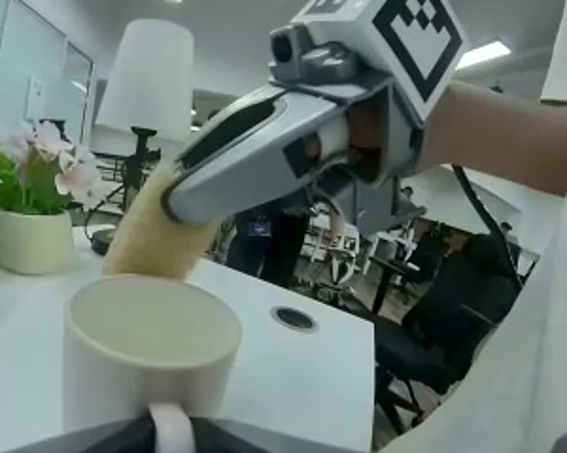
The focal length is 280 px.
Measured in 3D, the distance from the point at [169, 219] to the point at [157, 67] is thirty-four centimetres.
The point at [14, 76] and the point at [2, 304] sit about three hundred five centimetres from each other.
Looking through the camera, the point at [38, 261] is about twenty-six centimetres away.
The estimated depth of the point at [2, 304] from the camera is eighteen centimetres.
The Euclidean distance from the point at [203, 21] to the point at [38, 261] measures four hundred thirteen centimetres.
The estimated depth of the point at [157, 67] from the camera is thirty-seven centimetres.
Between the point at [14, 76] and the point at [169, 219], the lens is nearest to the point at [169, 219].
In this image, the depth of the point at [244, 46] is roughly three hundred fifty-three centimetres.
